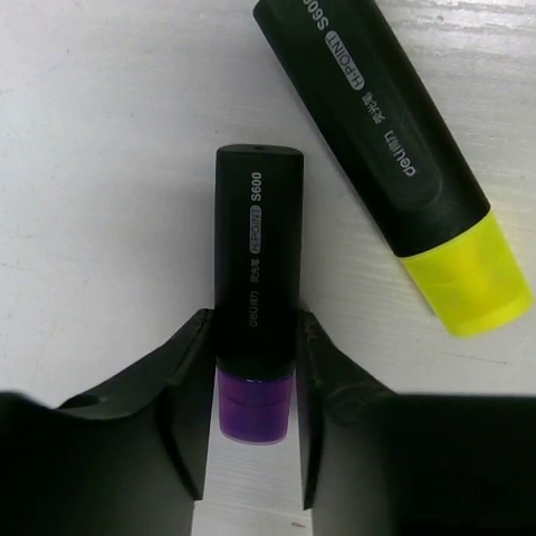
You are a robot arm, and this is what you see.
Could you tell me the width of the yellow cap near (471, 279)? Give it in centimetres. 2.5 cm
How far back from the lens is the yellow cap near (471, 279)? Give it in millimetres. 117 mm
